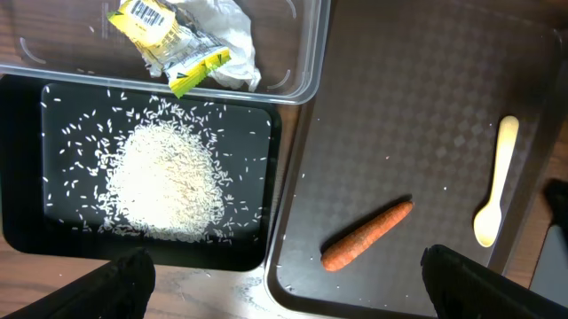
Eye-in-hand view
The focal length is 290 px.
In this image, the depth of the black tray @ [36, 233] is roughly thirty-two centimetres.
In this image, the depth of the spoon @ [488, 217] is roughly thirty-six centimetres.
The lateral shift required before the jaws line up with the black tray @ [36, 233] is twenty-eight centimetres to the left.
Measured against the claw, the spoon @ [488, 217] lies right.
